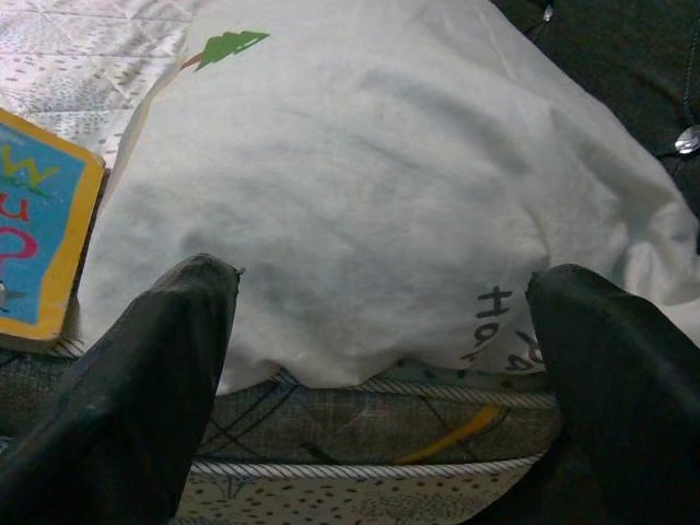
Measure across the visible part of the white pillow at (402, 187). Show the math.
Real span ~ 29.4 cm
Opposite edges: (108, 202), (665, 174)
Span in pixels = sqrt((665 - 108)**2 + (202 - 174)**2) = 558 px
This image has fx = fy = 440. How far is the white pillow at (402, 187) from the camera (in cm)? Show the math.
Depth = focal length * real span / span in pixels = 440 * 29.4 / 558 = 23.2 cm
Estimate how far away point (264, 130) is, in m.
0.222
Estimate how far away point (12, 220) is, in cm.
25.9
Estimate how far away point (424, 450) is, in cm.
29.5
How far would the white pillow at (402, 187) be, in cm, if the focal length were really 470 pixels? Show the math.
Depth = focal length * real span / span in pixels = 470 * 29.4 / 558 = 24.8 cm
